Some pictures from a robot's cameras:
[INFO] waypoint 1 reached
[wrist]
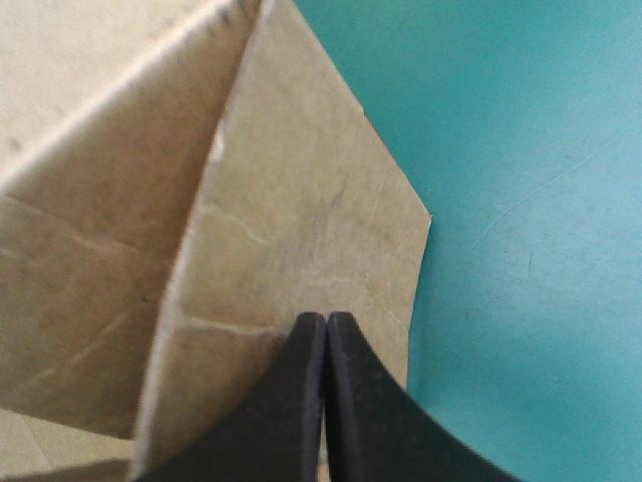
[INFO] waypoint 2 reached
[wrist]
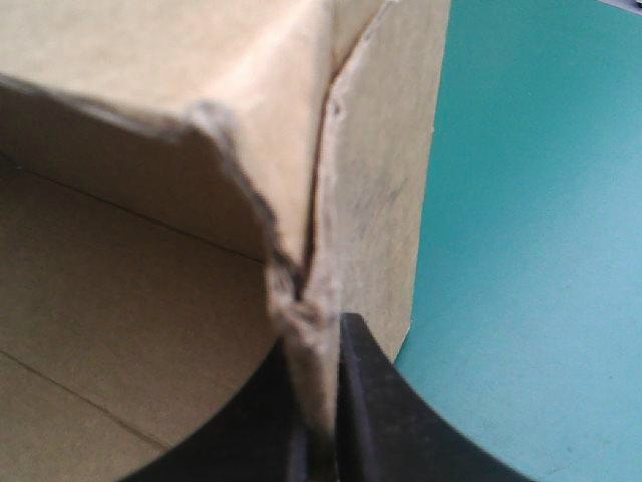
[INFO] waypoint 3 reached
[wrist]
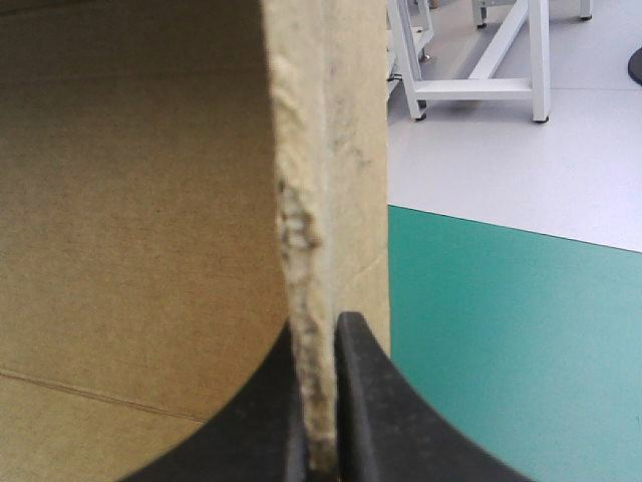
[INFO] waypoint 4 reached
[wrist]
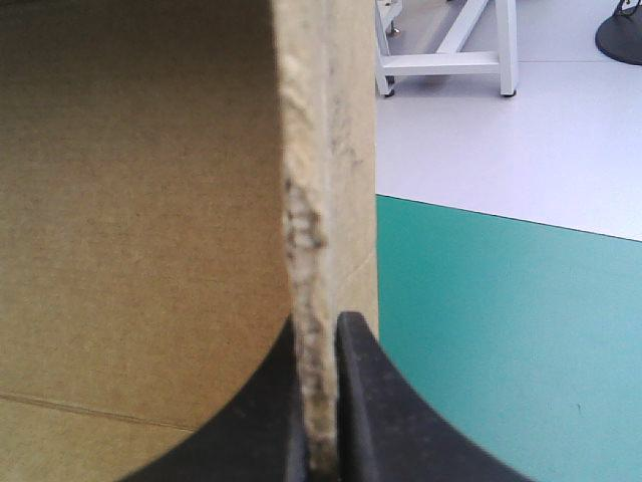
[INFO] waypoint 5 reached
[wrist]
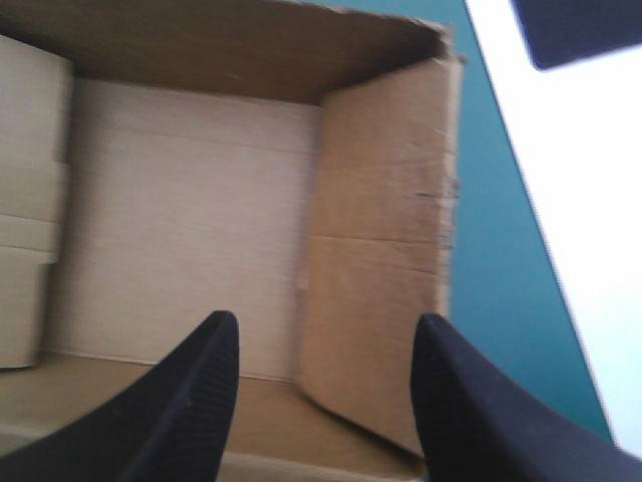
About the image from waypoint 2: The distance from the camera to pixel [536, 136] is 13in.
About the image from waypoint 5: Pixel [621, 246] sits 12in from the camera.
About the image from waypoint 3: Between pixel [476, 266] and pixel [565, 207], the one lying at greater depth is pixel [565, 207].
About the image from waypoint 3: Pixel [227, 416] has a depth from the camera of 3in.
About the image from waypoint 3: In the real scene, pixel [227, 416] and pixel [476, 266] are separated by 26in, point to point.
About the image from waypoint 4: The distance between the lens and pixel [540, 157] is 69in.
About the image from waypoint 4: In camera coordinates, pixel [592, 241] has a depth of 24in.
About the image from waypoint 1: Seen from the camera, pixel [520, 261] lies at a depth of 10in.
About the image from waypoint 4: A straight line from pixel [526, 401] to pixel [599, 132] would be 60in long.
